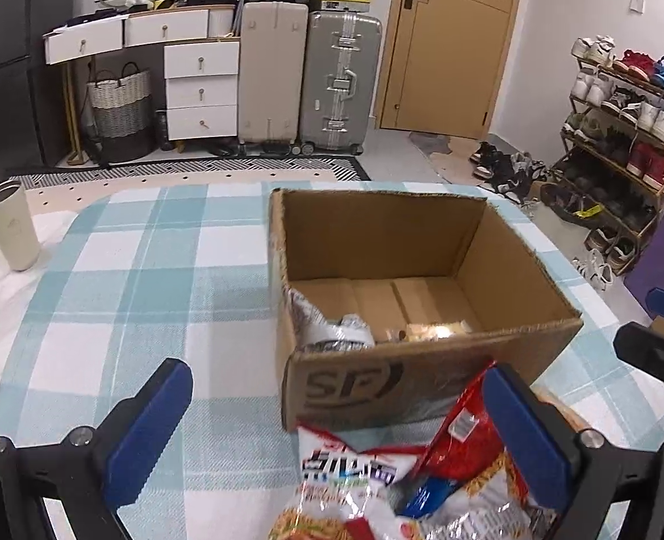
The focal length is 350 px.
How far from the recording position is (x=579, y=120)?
4.509 ft

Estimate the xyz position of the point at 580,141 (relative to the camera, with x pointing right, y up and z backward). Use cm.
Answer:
(126.7, 64.7, -136.9)

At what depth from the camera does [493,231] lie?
0.293 metres

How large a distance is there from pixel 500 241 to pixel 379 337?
13.7 cm

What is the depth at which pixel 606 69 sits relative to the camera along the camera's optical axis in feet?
3.547

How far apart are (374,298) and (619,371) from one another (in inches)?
11.95

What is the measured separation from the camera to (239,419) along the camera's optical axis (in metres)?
0.231

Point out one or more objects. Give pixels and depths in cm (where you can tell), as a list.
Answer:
- red noodle bag (347,536): 14.3 cm
- cardboard box (421,360): 17.8 cm
- shoe rack (628,126)
- cream tumbler (9,232)
- silvery packet (333,325)
- pale biscuit pack (432,331)

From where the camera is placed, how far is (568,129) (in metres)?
1.399

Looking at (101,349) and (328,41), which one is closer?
(101,349)

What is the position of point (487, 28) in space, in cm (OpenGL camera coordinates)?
(109.1, 170.3, -185.9)

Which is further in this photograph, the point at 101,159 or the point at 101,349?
the point at 101,159

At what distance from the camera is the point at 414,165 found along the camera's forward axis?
1809 millimetres

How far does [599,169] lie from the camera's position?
1.406 m

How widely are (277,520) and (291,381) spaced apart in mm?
87

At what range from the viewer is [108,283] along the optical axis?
31.0cm

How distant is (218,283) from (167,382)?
25.2 centimetres

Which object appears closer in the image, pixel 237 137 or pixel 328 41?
pixel 328 41
